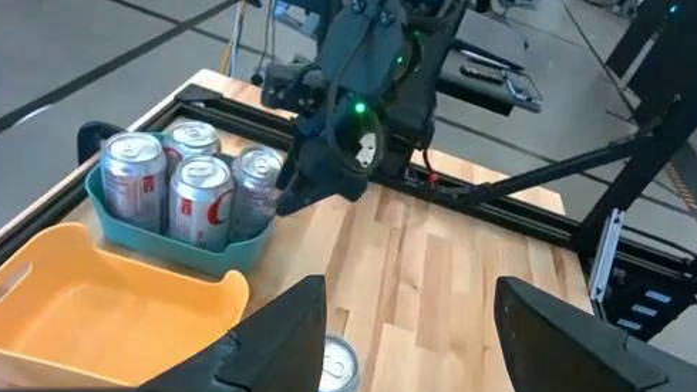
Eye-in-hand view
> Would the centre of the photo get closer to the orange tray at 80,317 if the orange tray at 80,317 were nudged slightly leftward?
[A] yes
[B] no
[B]
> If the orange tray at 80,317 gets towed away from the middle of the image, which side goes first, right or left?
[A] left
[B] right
[A]
